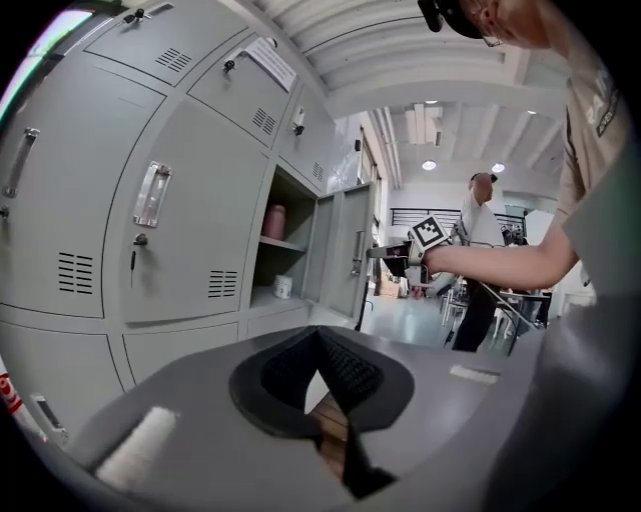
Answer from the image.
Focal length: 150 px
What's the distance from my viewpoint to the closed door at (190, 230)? ~0.234 meters
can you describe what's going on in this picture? a fisheye view shows a bank of grey metal lockers on the left, with one open and a couple of items on its shelves. on the right, someone is reaching toward the open door with a device that has a black and white marker on it, and another person stands further back in the bright room.
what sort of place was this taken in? an indoor workspace with metal lockers
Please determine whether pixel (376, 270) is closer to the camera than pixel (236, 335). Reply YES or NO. NO
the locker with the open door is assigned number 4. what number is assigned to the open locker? the open locker is number 4.
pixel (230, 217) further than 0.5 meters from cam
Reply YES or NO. NO
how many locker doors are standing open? just one
